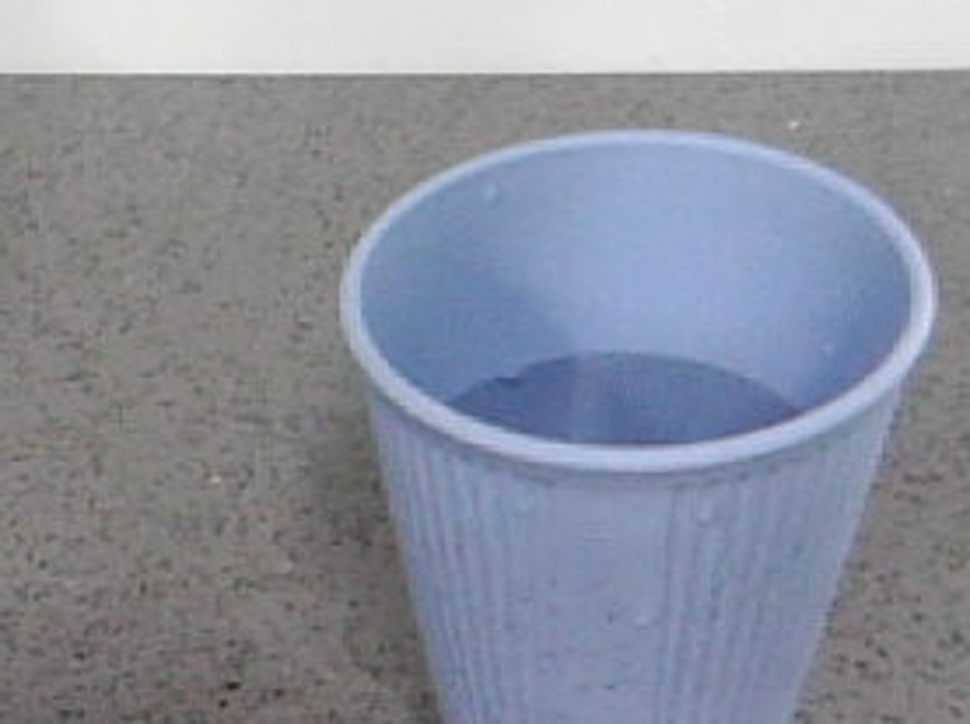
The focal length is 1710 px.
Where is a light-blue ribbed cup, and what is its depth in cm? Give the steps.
Location: (618, 592)
Opposite edges: (372, 404), (840, 572)
Size in pixels = sqrt((840 - 372)^2 + (572 - 404)^2) = 497 px
True size: about 7.2 cm
Distance from the camera = focal length * true size / size in pixels = 1710 * 7.2 / 497 = 24.8 cm
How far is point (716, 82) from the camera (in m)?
0.49
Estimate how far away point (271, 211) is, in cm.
46.5
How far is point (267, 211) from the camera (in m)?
0.47
